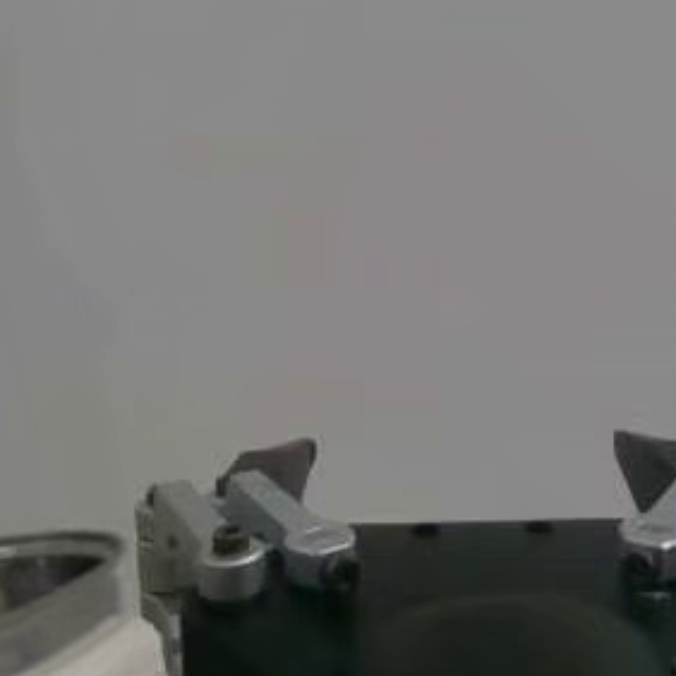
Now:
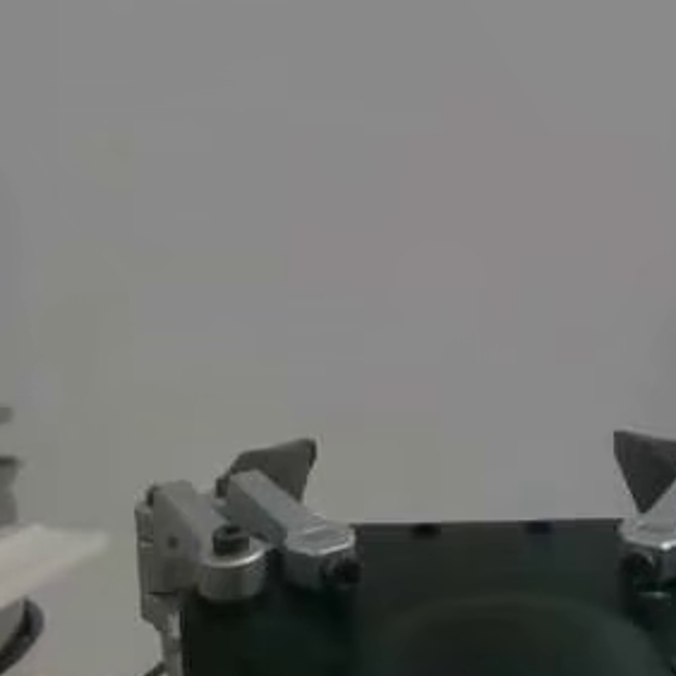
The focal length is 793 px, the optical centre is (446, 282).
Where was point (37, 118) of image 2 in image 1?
[112, 179]
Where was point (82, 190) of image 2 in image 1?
[158, 247]
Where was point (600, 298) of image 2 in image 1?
out of view
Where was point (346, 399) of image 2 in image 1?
[426, 444]
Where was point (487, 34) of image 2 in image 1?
[552, 66]
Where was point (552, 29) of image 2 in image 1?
[618, 56]
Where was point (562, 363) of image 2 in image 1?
[645, 399]
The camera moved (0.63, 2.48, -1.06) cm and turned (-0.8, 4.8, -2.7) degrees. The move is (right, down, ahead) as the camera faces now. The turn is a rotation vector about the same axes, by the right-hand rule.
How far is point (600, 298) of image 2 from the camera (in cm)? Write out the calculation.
Match in image 1: out of view, so can't triangulate
Estimated depth ≈ 66.3 cm
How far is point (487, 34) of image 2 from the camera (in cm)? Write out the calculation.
Match in image 1: (552, 66)
Lens distortion: small
Without the rotation = (552, 66) rotated by (0.8, -4.8, 2.7) degrees = (496, 60)
Parallax in y = 60 − 34 = 26 px
Pixels from centre = 60 − 282 = -222 px
Depth = (focal length × move down − pixels from centre × move ahead) ÷ parallax = (793 × 2.48 − (-222) × (-1.06)) ÷ 26 = (1966.64 − 235.32) ÷ 26 = 1731.32 ÷ 26 = 66.6 cm
